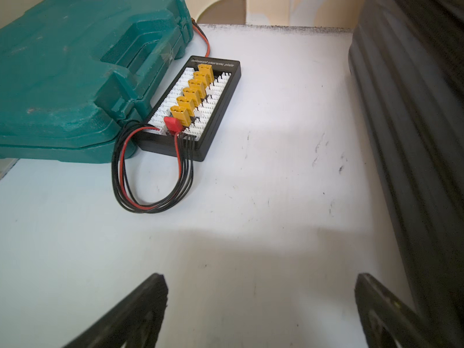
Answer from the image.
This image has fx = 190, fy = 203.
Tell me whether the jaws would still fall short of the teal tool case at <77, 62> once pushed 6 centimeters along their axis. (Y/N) Y
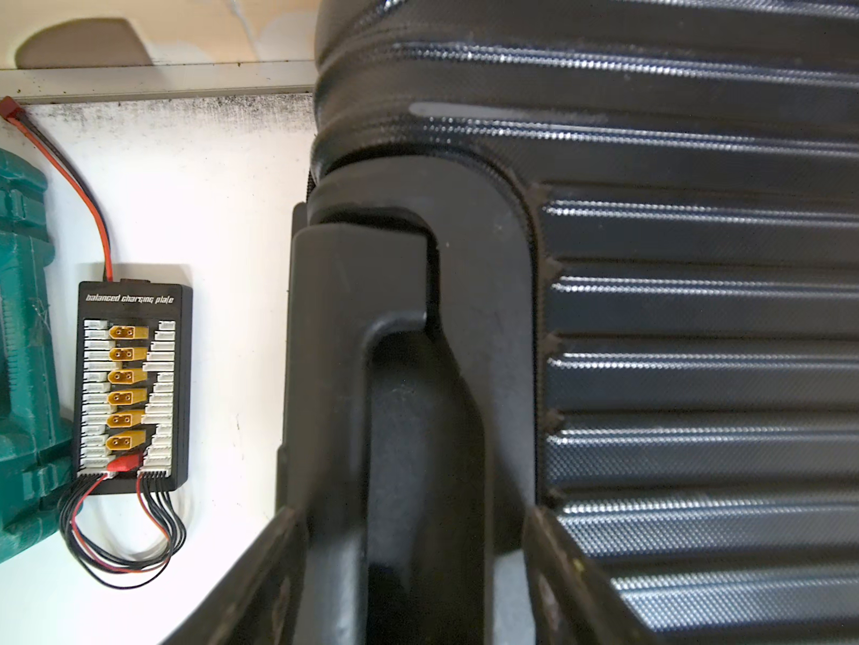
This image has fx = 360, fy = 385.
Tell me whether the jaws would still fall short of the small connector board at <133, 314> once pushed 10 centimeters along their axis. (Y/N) Y
